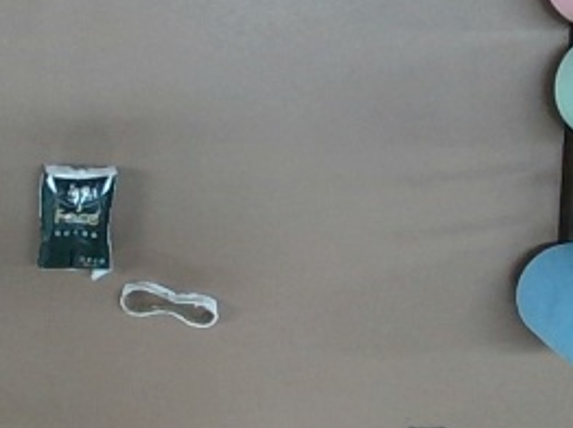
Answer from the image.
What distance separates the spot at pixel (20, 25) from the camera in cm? 58.8 cm
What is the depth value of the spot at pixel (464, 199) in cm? 65.0 cm
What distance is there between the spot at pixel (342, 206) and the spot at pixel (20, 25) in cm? 27.2 cm
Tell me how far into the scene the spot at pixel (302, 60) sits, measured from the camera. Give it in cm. 61.3 cm
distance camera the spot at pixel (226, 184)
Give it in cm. 63.1 cm
